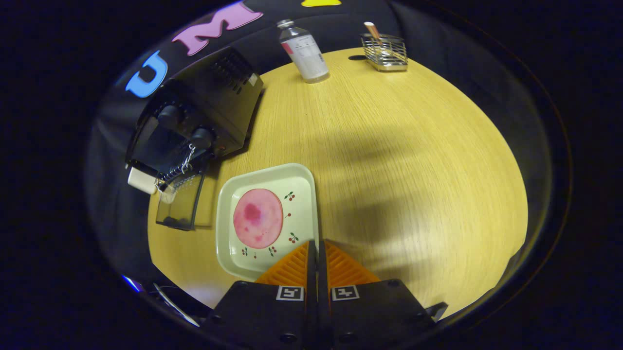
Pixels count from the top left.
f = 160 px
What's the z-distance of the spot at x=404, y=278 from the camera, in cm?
11.5 cm, roughly.
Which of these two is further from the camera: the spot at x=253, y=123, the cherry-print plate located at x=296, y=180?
The spot at x=253, y=123, it's more distant.
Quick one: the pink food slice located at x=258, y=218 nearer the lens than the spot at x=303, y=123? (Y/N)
Y
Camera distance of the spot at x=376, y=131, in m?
Depth: 0.191 m.
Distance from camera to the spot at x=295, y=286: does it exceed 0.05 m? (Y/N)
Y
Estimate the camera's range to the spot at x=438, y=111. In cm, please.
Somewhere near 16.8 cm.
